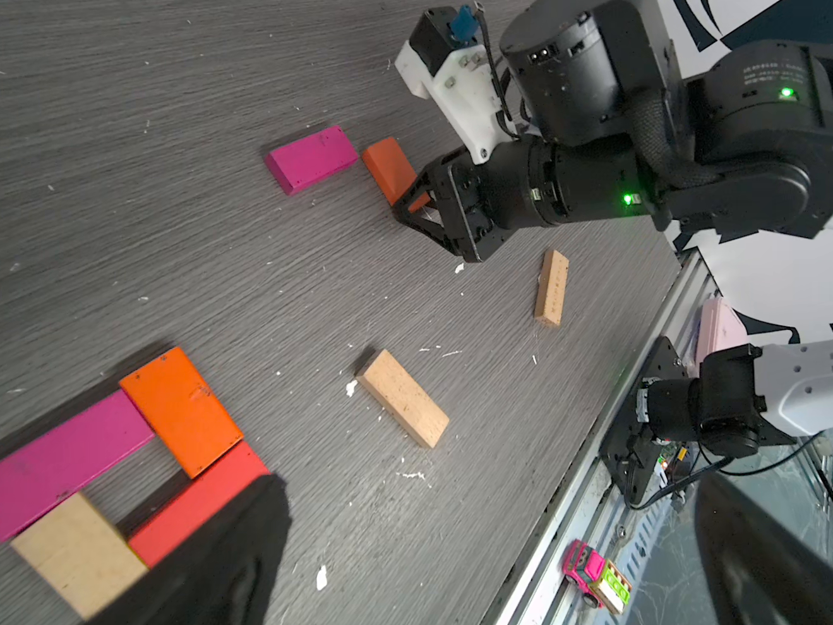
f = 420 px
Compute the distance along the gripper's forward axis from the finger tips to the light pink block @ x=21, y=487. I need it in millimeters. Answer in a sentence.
The fingertips would draw level with the light pink block @ x=21, y=487 after a forward move of 61mm.
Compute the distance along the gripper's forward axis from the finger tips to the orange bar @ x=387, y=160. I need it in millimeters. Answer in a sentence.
The fingertips would draw level with the orange bar @ x=387, y=160 after a forward move of 288mm.
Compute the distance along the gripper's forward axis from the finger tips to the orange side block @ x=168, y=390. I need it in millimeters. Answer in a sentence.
The fingertips would draw level with the orange side block @ x=168, y=390 after a forward move of 109mm.
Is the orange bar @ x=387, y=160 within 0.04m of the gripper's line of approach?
No.
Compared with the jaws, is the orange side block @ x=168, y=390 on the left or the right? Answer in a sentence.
The orange side block @ x=168, y=390 is positioned to the gripper's left.
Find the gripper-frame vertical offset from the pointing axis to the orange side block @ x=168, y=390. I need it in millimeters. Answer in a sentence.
For the arm to point straight at the orange side block @ x=168, y=390, its up/down shift in the tool frame is 71mm down.
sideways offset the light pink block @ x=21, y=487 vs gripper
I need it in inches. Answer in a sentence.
The side-to-side move that centers the gripper on the light pink block @ x=21, y=487 is 7.9in left.
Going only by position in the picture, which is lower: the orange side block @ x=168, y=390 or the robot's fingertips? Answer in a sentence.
The robot's fingertips are lower in the picture.
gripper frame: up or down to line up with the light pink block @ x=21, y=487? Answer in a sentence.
For pointing at the light pink block @ x=21, y=487, the required vertical shift in gripper coordinates is down.
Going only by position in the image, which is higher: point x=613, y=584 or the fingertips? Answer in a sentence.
The fingertips are higher in the image.
